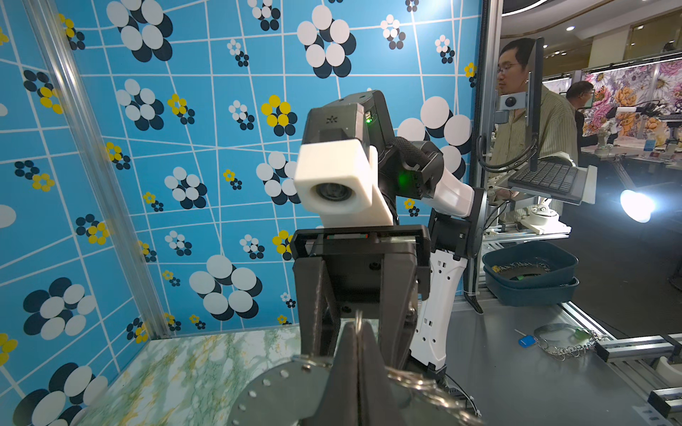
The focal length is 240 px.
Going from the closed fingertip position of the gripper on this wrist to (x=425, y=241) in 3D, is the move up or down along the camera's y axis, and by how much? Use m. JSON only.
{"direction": "up", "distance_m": 0.024}

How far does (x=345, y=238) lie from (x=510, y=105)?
0.665 meters

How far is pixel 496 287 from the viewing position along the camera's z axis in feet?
2.508

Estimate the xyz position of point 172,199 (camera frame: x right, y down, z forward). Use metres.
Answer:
(-0.514, -0.003, 0.677)

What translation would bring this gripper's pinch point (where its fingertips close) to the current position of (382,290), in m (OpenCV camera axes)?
(0.018, 0.000, 0.047)

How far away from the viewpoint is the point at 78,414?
54.5 cm

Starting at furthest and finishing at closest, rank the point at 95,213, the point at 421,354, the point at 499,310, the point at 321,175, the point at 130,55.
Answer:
the point at 499,310 → the point at 95,213 → the point at 130,55 → the point at 421,354 → the point at 321,175

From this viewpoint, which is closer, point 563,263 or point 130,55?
point 130,55

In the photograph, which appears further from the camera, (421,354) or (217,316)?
(217,316)

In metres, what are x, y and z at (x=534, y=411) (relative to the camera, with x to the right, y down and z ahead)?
(0.377, 0.413, 0.495)

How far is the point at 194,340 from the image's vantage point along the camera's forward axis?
709 millimetres

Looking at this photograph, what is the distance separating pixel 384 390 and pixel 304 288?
96 millimetres

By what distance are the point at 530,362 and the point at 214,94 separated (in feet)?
3.314

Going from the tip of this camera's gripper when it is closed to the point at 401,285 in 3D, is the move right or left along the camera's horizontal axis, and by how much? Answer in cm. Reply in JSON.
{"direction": "right", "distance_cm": 2.9}

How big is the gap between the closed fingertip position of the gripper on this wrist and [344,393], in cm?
3.3

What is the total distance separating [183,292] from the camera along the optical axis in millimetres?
759

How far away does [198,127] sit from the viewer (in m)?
0.625

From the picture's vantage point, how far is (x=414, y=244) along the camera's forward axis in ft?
0.525

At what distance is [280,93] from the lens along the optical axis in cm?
61.7

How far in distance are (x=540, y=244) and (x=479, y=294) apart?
29.6 centimetres

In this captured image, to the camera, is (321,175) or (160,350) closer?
(321,175)

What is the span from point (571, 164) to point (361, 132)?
0.910 metres

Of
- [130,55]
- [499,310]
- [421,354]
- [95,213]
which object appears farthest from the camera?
[499,310]

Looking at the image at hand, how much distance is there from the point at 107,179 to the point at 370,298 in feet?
2.647

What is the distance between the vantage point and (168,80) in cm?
58.5

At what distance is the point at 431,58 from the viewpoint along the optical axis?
61.8 centimetres

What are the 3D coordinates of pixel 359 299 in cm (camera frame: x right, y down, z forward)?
(0.5, 6.9, 17.7)
